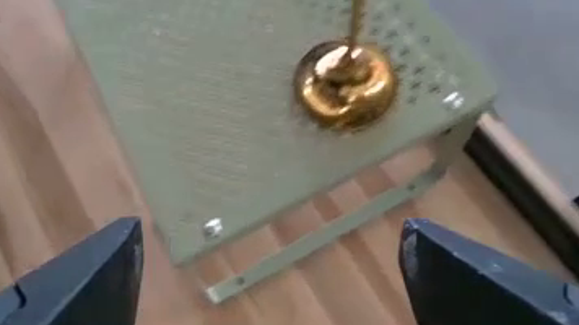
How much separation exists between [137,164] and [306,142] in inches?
4.30

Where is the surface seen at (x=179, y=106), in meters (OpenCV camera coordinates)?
(-0.074, -0.038, 0.346)

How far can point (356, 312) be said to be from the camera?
44.7 centimetres

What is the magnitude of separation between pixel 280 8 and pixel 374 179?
0.189 m

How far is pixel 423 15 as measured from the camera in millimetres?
366

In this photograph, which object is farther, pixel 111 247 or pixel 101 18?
pixel 101 18

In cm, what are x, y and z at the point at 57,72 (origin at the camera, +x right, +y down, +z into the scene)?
(-24.5, -9.5, 53.0)

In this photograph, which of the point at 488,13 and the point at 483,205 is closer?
the point at 483,205

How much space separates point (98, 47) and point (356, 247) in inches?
10.59

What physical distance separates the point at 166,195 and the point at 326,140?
0.106m

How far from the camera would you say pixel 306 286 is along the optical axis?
0.454m

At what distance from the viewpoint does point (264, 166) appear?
331mm

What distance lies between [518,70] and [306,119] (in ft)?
4.251

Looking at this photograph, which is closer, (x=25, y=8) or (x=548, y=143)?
(x=25, y=8)

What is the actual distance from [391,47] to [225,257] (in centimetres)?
22.8

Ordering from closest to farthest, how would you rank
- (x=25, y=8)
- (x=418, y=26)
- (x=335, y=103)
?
1. (x=335, y=103)
2. (x=418, y=26)
3. (x=25, y=8)

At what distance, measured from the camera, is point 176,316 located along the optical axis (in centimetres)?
44.5

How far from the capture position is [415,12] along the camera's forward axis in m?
0.367

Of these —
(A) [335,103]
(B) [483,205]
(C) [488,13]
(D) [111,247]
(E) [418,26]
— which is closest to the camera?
(D) [111,247]

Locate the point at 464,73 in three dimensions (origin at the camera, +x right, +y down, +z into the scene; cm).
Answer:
(11.1, -5.7, 35.1)

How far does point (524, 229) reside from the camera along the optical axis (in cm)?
47.0

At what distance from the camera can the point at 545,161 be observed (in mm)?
1380

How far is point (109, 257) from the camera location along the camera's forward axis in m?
0.082
